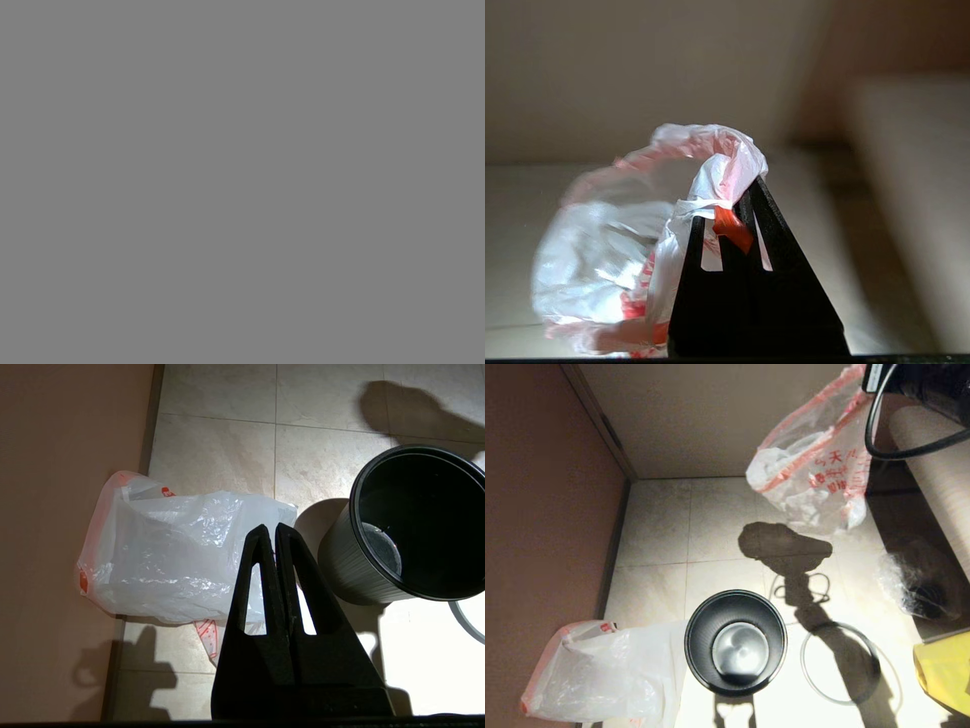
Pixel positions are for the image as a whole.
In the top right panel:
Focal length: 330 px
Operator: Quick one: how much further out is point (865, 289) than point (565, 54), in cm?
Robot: Subtracting the depth of point (565, 54) from that of point (865, 289) gives 18.6 cm.
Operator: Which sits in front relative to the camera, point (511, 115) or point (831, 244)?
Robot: Between point (511, 115) and point (831, 244), the one that comes first in depth is point (511, 115).
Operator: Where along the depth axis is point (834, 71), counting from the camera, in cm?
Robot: Measured from the camera, point (834, 71) is 76.3 cm away.
